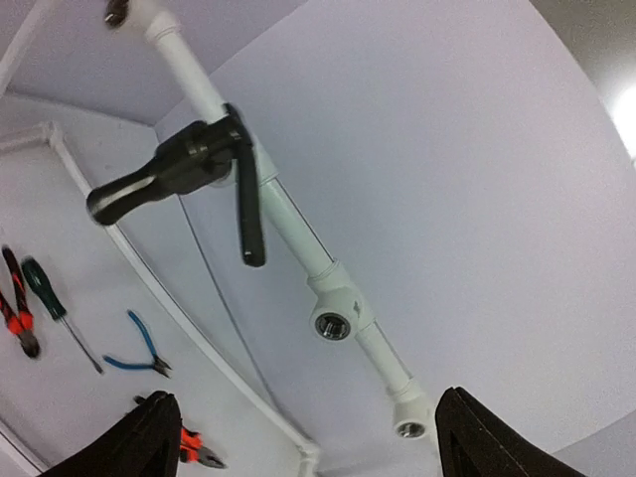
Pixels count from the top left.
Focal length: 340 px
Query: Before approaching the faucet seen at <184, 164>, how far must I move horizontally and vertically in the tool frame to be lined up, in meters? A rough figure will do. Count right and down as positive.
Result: -0.06, -0.05
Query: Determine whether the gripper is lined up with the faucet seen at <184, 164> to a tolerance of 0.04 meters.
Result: no
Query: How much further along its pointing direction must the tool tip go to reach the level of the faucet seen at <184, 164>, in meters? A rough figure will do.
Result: 0.09
